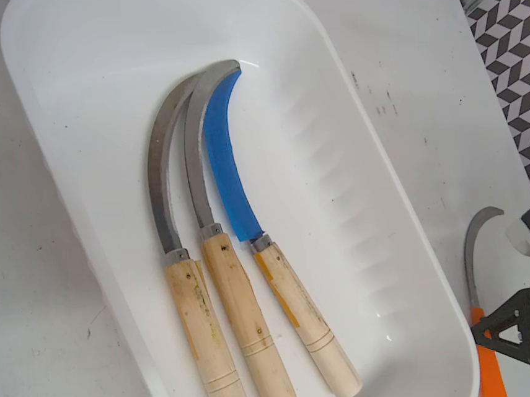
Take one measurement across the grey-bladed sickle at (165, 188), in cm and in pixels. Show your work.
Physical size ≈ 12.8 cm
Opposite edges: (161, 243), (174, 87)
Size in the image = sqrt((174 - 161)^2 + (243 - 87)^2) = 157 px
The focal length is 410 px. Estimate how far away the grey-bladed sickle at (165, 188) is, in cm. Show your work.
Depth = focal length * physical size / size in the image = 410 * 12.8 / 157 = 33.4 cm
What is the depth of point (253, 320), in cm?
30.3
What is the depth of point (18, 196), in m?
0.268
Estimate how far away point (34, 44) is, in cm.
25.6
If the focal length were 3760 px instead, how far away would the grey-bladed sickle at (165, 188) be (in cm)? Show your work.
Depth = focal length * physical size / size in the image = 3760 * 12.8 / 157 = 306.5 cm
